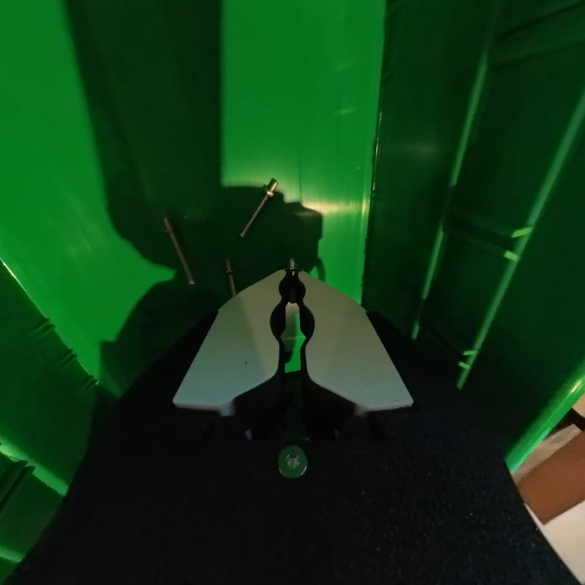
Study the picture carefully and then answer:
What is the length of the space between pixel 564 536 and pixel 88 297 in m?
4.637

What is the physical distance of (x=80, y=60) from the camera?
0.087m

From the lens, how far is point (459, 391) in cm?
6.6

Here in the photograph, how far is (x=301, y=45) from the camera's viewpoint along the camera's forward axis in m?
0.096

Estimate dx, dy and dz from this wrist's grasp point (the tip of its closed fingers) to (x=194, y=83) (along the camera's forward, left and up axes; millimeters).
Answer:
(-47, 38, 72)

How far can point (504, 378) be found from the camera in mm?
82

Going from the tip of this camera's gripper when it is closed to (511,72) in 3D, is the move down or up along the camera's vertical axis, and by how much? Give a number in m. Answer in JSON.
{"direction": "up", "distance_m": 0.046}

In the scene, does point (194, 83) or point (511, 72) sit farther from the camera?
point (194, 83)

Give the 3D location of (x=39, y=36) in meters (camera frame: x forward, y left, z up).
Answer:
(0.083, 0.085, 0.086)

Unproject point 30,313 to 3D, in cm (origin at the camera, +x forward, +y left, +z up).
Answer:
(12.5, 13.4, -1.1)

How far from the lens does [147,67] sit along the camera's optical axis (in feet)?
0.300

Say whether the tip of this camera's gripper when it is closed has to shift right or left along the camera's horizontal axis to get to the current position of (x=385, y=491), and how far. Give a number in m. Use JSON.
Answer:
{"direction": "right", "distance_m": 0.017}

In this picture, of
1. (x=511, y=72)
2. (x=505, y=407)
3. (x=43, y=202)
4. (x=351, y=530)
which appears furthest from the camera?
(x=43, y=202)

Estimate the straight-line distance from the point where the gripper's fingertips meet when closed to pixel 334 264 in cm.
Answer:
2.7

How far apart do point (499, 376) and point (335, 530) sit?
7.8cm

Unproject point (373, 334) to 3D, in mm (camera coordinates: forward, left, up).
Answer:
(85, -28, -14)

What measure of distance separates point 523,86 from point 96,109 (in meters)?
0.139

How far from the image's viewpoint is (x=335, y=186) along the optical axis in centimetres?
12.5

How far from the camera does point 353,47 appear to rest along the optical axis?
99 mm

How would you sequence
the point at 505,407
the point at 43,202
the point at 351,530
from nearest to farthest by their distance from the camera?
the point at 351,530
the point at 505,407
the point at 43,202

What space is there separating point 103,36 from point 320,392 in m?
0.139

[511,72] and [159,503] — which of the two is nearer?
[159,503]

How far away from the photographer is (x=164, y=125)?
0.331 feet

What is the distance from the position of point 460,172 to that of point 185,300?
0.463ft

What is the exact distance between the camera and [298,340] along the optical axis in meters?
0.176

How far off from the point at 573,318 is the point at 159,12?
15.7 cm

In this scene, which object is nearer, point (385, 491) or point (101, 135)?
point (385, 491)
